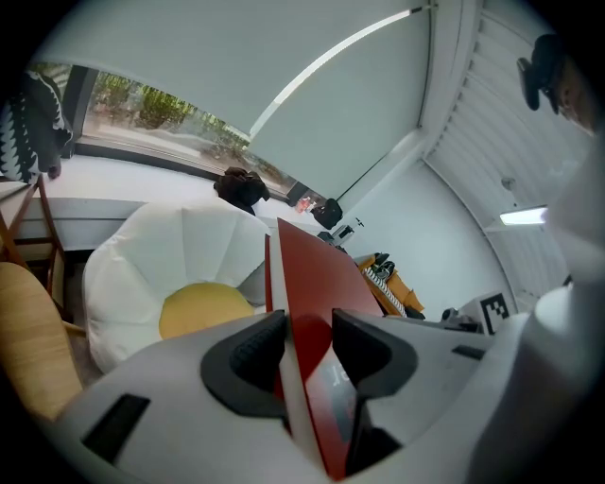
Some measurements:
Can you measure the surface at (344, 215) to the book seen at (317, 285)? (Unit: centimeters) Answer: 212.2
Tell me the distance between the surface at (381, 222) and the surface at (280, 139). (Unit: centimeters) Answer: 258.5
The book seen at (317, 285) — depth? (Unit: centimeters) Answer: 13.0
The surface at (293, 208) farther than the surface at (207, 246) by? (Unit: centimeters) Answer: 101.6
The surface at (383, 330) or the surface at (344, 215): which one is farther away from the camera? Answer: surface at (344, 215)
I'd like the distance from the camera to the surface at (312, 150). (Unit: centimeters) Answer: 97.7
